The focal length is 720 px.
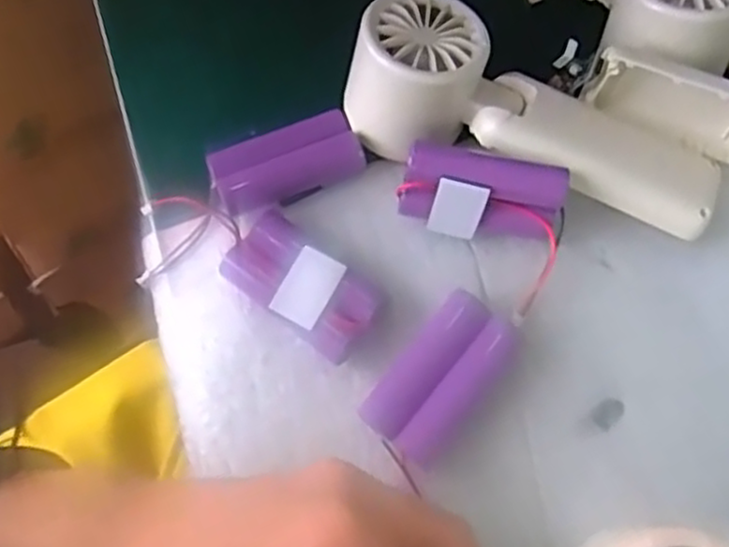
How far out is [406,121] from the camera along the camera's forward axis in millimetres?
308

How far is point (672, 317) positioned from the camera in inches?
12.09

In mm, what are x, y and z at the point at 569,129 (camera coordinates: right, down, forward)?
(87, -61, 307)

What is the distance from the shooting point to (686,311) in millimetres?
308

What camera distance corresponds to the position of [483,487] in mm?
283

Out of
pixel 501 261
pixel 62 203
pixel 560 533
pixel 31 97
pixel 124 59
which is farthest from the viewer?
pixel 62 203

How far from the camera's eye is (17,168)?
0.583 m

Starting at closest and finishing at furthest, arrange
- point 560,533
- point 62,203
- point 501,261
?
1. point 560,533
2. point 501,261
3. point 62,203

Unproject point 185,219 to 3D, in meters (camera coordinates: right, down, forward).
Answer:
(-0.081, -0.024, 0.327)

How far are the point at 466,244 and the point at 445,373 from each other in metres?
0.061

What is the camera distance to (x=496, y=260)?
314mm

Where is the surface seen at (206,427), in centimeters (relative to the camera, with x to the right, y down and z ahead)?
(-6.5, 6.3, 29.6)

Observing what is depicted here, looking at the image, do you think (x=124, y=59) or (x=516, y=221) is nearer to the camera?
(x=516, y=221)

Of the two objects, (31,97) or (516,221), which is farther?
(31,97)

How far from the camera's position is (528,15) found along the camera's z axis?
1.225 feet

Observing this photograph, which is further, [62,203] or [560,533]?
[62,203]

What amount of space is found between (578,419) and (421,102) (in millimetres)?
146

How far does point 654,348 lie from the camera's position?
304 mm

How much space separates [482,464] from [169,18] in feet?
1.028

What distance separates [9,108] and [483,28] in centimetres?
37.4

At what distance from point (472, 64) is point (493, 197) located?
5.6cm

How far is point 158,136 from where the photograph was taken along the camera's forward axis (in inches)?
19.34

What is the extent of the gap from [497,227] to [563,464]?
0.332ft
